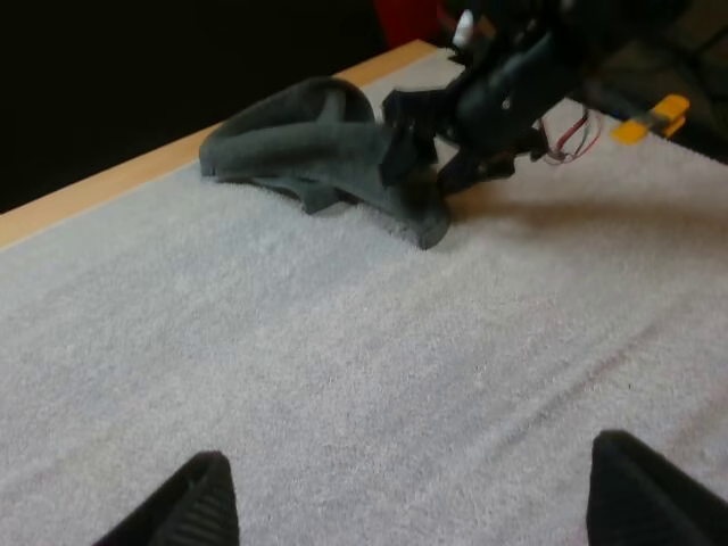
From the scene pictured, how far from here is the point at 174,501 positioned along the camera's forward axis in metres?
0.082

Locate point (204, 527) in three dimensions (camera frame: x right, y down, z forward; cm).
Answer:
(-2.2, 3.1, 9.0)

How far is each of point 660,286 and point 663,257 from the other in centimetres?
2.8

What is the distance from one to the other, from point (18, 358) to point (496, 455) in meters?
0.289

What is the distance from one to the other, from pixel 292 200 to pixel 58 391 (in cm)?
21.1

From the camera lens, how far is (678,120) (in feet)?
1.779

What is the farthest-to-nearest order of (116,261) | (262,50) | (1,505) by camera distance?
(262,50), (116,261), (1,505)

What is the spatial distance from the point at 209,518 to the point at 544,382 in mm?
327

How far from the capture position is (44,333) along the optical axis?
1.428ft

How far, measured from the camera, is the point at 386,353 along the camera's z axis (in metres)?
0.416

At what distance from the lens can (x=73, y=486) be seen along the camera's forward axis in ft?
1.184

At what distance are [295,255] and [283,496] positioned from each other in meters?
0.181

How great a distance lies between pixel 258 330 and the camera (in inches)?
17.04

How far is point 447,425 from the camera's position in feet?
1.242

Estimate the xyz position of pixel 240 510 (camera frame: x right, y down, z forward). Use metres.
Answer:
(-0.068, 0.113, 0.348)

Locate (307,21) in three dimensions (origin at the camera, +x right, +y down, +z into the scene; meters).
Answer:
(-0.066, -0.253, 0.666)

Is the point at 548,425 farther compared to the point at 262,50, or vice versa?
the point at 262,50

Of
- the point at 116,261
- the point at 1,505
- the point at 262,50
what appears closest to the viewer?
the point at 1,505

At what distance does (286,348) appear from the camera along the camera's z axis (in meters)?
0.422

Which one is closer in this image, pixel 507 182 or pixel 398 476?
pixel 398 476

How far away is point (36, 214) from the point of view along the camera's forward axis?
51.7 cm

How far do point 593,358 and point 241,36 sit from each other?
43.4 cm
